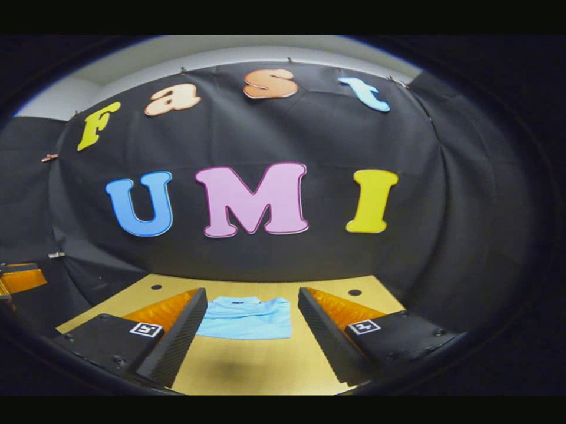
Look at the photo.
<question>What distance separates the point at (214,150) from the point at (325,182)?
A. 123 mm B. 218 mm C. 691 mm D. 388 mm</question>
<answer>D</answer>
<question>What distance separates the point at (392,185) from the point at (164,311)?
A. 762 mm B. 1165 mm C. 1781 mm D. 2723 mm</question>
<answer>A</answer>
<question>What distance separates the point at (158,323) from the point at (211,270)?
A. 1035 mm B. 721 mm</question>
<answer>B</answer>
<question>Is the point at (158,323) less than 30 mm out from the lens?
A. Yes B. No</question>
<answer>B</answer>
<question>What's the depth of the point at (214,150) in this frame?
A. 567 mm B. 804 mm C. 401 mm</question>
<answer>A</answer>
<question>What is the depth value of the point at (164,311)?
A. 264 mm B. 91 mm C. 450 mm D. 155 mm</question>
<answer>B</answer>
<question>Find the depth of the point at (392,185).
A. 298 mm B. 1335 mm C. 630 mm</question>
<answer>C</answer>
